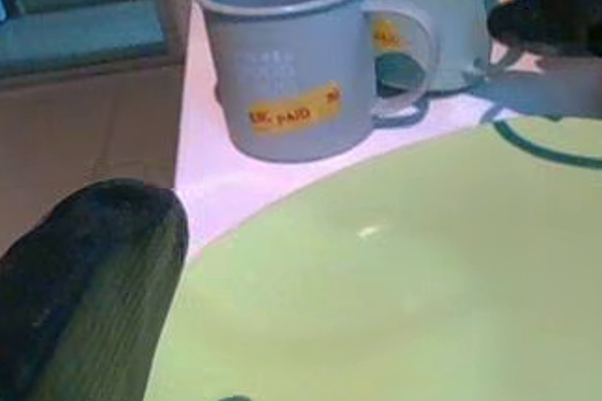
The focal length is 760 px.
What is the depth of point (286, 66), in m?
0.334
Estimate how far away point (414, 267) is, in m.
0.285
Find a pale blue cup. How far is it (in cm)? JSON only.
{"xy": [287, 19], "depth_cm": 32.0}
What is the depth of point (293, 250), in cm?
29.3
